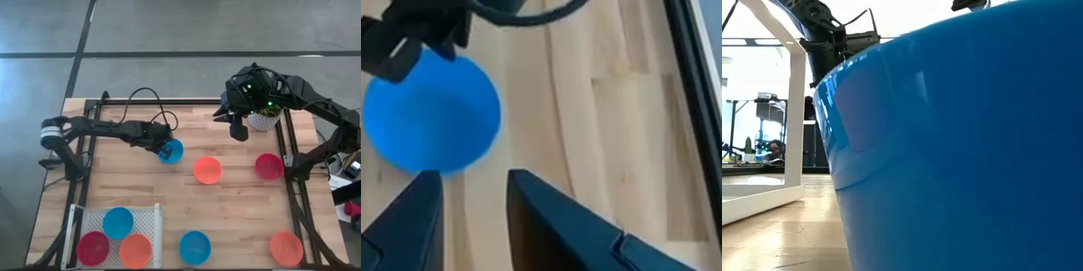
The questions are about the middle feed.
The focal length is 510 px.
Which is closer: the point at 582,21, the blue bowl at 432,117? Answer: blue bowl at 432,117
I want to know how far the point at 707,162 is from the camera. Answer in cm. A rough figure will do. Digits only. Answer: 53
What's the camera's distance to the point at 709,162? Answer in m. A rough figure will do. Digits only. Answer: 0.53
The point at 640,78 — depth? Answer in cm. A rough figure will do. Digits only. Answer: 56
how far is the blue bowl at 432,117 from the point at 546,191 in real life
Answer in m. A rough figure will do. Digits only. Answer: 0.39
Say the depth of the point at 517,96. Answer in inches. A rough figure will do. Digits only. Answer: 20
